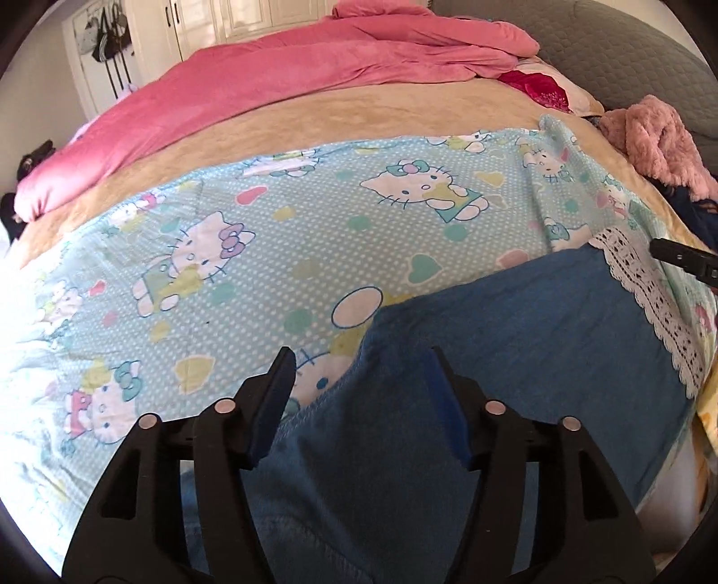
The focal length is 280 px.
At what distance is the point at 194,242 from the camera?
23.1cm

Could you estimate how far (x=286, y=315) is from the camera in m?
0.18

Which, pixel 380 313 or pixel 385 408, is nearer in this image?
pixel 385 408

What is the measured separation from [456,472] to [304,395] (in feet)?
0.32

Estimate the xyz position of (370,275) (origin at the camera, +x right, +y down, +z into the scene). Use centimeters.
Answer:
(0.9, -0.8, 20.1)

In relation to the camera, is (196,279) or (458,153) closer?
(196,279)

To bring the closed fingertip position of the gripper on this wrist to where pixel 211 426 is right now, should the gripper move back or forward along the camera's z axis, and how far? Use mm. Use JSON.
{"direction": "back", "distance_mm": 69}

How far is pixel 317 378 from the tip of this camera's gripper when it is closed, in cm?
4.3

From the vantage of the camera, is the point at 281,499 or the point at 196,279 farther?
the point at 196,279

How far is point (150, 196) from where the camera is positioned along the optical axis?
0.951ft

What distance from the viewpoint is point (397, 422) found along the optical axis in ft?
0.43

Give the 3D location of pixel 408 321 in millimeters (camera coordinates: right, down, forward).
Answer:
(30, 21, 162)

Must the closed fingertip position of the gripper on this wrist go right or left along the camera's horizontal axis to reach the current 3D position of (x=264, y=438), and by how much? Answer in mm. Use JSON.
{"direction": "left", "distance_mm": 28}

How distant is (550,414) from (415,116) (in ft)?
1.48

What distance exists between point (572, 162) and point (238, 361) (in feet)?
1.65

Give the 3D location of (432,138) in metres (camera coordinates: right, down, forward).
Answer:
(0.098, -0.195, 0.318)

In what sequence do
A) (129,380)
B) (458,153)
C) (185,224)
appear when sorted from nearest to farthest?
(129,380), (185,224), (458,153)

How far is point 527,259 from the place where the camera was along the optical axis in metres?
0.21

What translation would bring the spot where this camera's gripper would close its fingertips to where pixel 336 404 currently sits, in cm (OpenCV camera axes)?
(-1.1, 2.7, 0.5)

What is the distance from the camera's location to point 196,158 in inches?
13.55

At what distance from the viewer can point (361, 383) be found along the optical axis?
0.467ft

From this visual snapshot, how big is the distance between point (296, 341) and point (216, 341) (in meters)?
0.06

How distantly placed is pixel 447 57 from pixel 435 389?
0.96m

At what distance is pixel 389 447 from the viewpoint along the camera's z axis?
12.2 cm

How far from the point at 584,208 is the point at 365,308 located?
11.79 inches

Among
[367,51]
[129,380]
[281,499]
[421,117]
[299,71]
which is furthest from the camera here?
[367,51]

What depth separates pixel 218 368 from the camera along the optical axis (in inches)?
6.44
